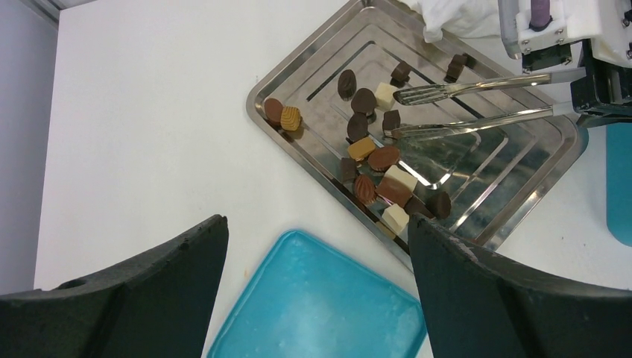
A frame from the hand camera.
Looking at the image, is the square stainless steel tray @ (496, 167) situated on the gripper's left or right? right
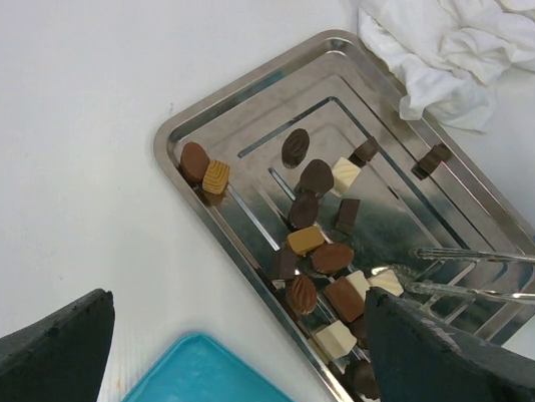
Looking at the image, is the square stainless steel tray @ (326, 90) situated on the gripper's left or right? right
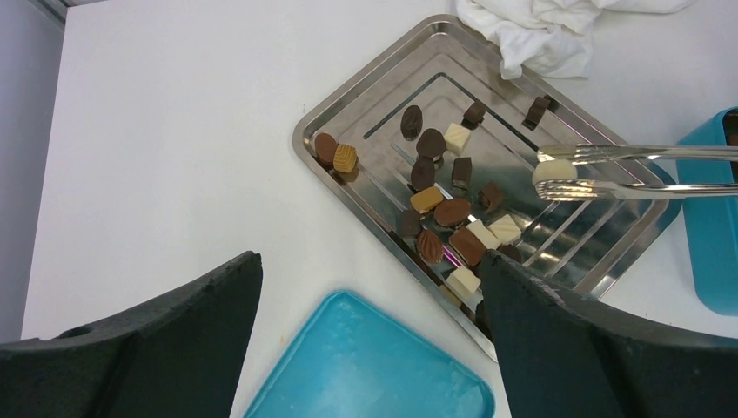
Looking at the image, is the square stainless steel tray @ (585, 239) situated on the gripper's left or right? right
